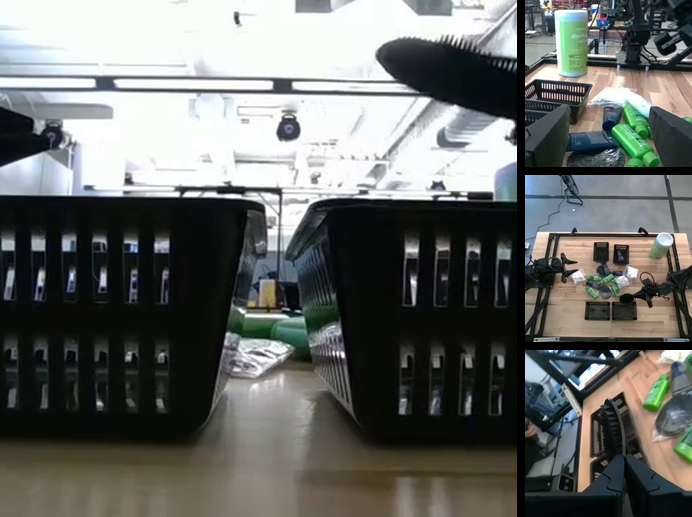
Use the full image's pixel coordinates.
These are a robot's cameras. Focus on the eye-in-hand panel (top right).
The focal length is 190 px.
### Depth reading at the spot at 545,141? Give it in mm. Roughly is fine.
~65 mm.

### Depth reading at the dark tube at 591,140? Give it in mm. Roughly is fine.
~322 mm.

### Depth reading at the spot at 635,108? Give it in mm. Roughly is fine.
~412 mm.

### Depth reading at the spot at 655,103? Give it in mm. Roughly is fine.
~509 mm.

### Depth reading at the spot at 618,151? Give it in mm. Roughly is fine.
~321 mm.

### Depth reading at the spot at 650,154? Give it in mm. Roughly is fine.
~304 mm.

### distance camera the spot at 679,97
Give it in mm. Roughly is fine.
~543 mm.

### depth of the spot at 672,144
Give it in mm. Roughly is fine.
~82 mm.

